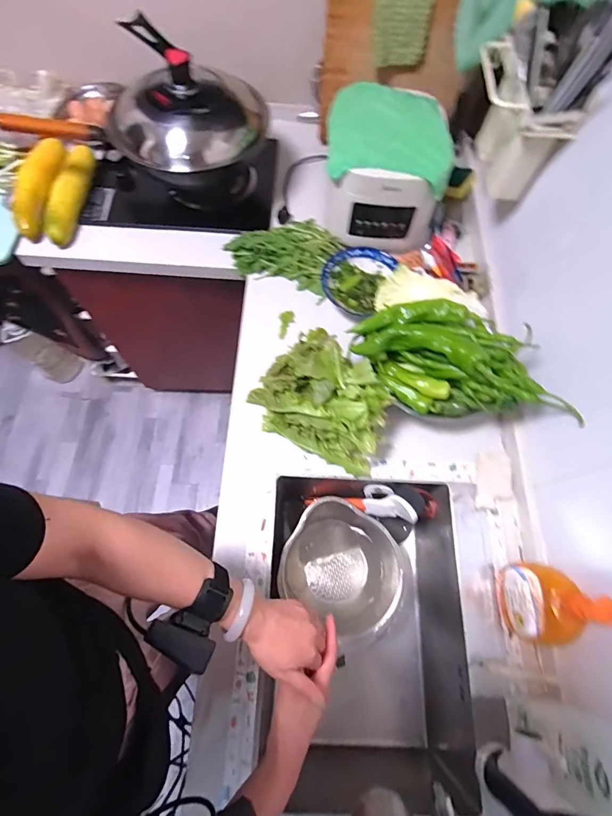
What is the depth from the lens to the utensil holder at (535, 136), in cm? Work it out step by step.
Edge pixels: (508, 36), (508, 202)
Real size parallel to the image plane: about 29.0 cm
Apparent size = 202 - 36 = 166 px
Focal length: about 390 px
Distance = focal length * real size / apparent size = 390 * 29.0 / 166 = 68.1 cm
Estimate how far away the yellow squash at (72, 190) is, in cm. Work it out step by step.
Edge pixels: (84, 145), (54, 244)
Real size parallel to the image plane: about 22.9 cm
Apparent size = sqrt((84 - 54)^2 + (244 - 145)^2) = 103 px
Distance = focal length * real size / apparent size = 390 * 22.9 / 103 = 86.7 cm
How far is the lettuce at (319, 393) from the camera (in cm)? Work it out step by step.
Edge pixels: (251, 390), (376, 453)
Real size parallel to the image plane: about 23.5 cm
Apparent size = sqrt((376 - 251)^2 + (453 - 390)^2) = 140 px
Distance = focal length * real size / apparent size = 390 * 23.5 / 140 = 65.5 cm
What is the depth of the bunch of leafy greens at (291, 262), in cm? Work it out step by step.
Edge pixels: (226, 244), (322, 269)
Real size parallel to the image plane: about 21.7 cm
Apparent size = sqrt((322 - 226)^2 + (269 - 244)^2) = 99 px
Distance = focal length * real size / apparent size = 390 * 21.7 / 99 = 85.5 cm
